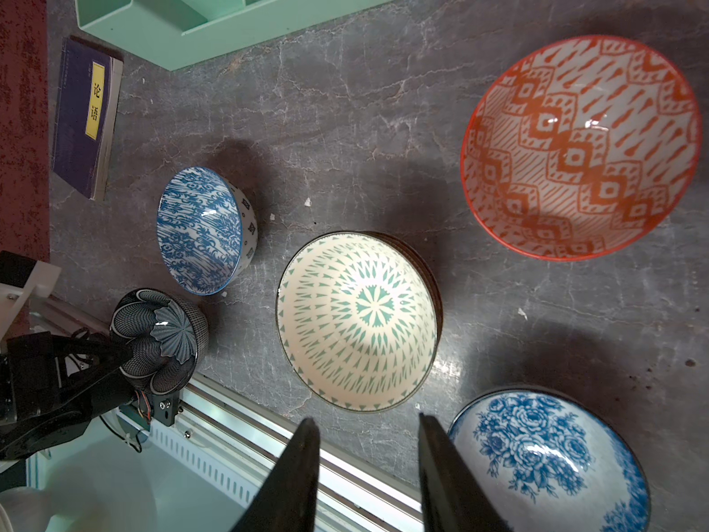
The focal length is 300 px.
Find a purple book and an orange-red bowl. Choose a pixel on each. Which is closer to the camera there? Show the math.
Purple book: pixel (90, 71), depth ≈ 41.2 cm
Orange-red bowl: pixel (582, 140), depth ≈ 20.8 cm
Compare the depths: 20.8 < 41.2
Answer: orange-red bowl
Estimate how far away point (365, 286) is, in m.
0.247
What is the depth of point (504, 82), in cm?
18.7
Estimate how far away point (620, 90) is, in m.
0.181
